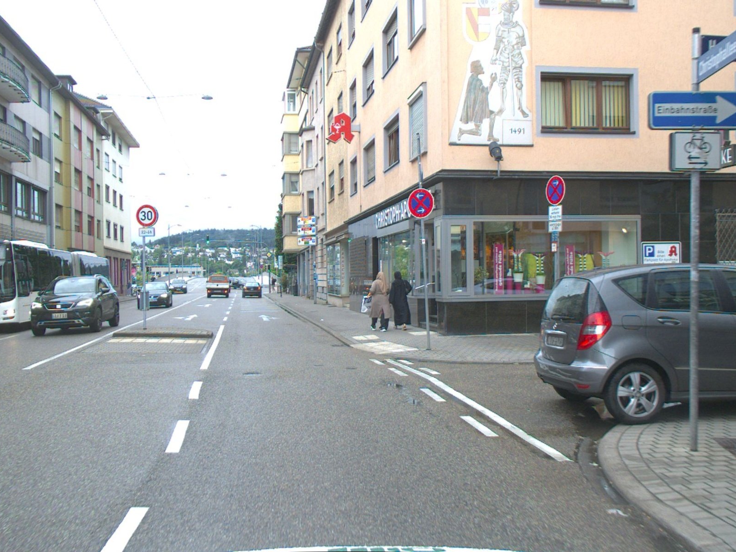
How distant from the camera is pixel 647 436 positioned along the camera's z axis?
6920 mm

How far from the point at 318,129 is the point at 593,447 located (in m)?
41.5

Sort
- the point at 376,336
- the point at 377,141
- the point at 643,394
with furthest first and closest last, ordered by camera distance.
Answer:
the point at 377,141
the point at 376,336
the point at 643,394

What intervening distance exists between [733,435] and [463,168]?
11.9m

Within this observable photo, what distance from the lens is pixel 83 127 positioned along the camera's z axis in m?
55.8

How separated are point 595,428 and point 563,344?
1225mm

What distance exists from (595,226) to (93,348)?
12.8 metres

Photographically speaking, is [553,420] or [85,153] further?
[85,153]

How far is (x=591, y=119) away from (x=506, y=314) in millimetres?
5366

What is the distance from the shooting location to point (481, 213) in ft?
59.6

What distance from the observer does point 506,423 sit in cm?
781

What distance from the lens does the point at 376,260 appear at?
27818mm

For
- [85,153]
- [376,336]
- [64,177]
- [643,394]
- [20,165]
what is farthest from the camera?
[85,153]

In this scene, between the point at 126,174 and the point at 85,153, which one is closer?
the point at 85,153

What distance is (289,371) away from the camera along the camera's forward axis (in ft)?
39.2

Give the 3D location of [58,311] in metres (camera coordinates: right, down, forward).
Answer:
(-8.69, 0.96, 20.66)

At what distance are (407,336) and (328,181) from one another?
82.4 ft

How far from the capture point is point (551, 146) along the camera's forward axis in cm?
1852

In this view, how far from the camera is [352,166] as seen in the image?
1293 inches

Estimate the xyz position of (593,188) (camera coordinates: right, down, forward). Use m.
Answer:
(5.69, -2.11, 18.89)

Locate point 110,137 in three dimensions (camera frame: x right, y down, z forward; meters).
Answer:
(-22.85, -11.75, 65.30)

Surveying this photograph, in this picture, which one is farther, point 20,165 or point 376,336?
point 20,165

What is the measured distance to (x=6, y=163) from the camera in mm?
38061
